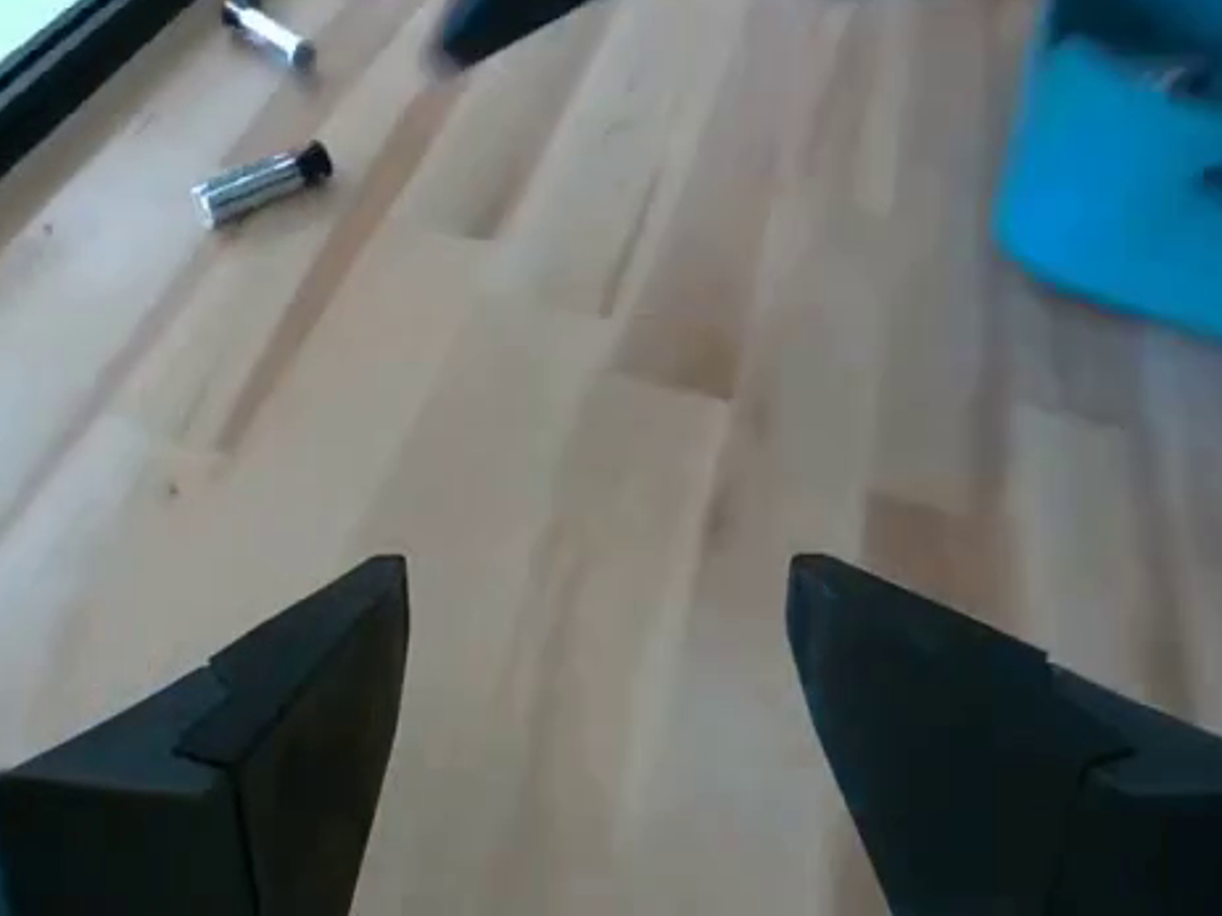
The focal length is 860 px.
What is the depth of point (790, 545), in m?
0.239
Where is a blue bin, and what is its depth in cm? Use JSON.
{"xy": [1181, 201], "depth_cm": 25.1}
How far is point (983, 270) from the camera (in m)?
0.310
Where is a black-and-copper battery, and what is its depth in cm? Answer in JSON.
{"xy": [273, 178], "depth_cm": 30.7}
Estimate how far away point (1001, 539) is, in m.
0.243
